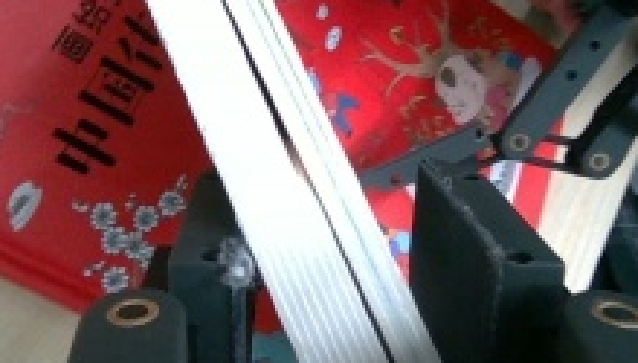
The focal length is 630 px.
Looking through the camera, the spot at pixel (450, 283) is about 9.0 cm away.
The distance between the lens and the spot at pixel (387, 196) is 21.0 cm.
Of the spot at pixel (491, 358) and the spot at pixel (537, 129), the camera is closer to the spot at pixel (491, 358).
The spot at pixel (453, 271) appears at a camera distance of 8.9 cm.
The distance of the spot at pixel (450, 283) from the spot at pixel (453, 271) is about 0.2 cm.
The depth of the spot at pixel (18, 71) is 16.5 cm.
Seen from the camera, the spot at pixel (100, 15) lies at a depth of 17.9 cm.
